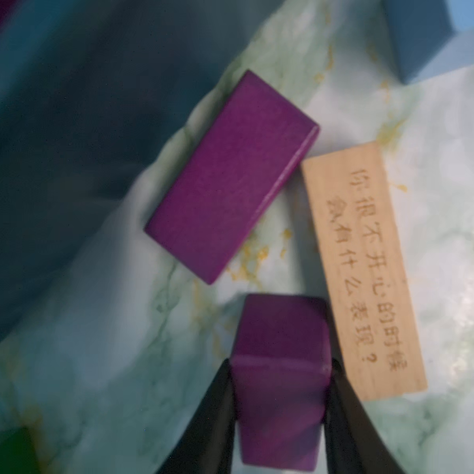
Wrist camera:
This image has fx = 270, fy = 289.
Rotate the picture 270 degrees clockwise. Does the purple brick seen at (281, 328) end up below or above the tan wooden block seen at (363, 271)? below
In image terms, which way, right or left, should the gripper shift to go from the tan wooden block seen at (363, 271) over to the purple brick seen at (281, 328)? left
